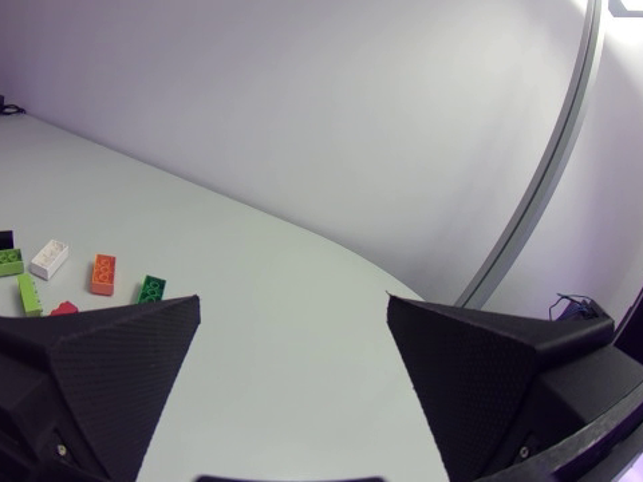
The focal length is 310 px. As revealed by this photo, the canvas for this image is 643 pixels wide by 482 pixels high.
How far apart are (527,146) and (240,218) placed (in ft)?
2.886

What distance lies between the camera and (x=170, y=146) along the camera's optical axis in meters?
0.736

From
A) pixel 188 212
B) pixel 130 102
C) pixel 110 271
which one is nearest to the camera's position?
pixel 110 271

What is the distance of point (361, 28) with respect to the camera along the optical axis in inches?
24.72

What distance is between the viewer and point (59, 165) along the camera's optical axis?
0.502 m

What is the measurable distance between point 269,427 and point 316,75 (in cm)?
73.3

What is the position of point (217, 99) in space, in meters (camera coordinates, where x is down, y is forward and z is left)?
(-0.363, 0.692, 0.263)

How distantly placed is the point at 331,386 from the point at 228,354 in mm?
148

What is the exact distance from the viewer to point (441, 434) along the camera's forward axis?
0.235 feet

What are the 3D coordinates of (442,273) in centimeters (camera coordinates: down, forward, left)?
(11.0, 94.3, -39.8)

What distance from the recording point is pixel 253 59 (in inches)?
25.70

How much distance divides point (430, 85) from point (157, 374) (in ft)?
2.747

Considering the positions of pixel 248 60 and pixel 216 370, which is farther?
pixel 248 60

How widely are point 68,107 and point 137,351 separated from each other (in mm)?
1042

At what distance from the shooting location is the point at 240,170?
77.8 centimetres

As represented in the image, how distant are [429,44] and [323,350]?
761 millimetres

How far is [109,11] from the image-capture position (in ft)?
1.736

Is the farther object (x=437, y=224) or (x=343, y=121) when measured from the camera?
(x=437, y=224)

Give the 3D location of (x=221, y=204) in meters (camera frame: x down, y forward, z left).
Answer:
(-0.091, 0.733, 0.249)

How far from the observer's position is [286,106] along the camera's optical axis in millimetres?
711

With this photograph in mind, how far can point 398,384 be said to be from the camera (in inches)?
17.62

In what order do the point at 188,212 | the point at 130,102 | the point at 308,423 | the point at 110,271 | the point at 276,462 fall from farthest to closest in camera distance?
the point at 130,102
the point at 188,212
the point at 110,271
the point at 308,423
the point at 276,462

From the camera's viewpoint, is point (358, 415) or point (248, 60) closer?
point (358, 415)
